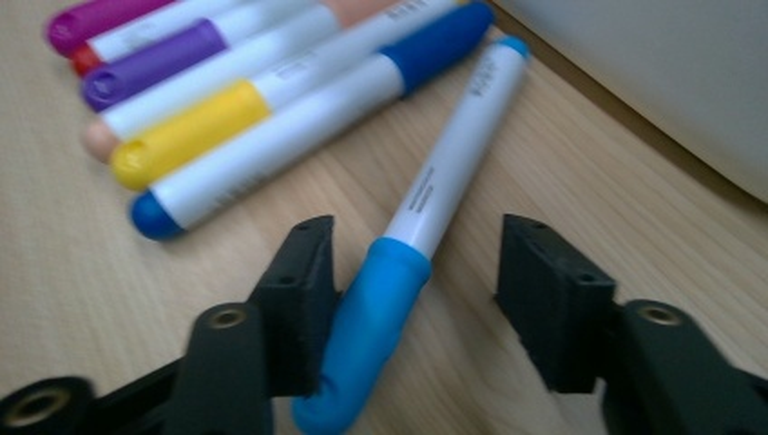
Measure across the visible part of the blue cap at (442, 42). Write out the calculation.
True size ≈ 1.5 cm
Edges: (432, 25), (453, 62)
Size in the image = √((453 - 432)² + (62 - 25)²) = 43 px
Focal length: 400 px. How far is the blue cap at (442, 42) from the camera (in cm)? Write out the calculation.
Distance from the camera = focal length · true size / size in the image = 400 · 1.5 / 43 = 14.0 cm
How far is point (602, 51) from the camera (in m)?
0.123
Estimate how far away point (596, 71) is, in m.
0.130
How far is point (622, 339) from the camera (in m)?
0.062
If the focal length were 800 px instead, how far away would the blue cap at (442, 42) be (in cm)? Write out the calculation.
Distance from the camera = focal length · true size / size in the image = 800 · 1.5 / 43 = 27.9 cm
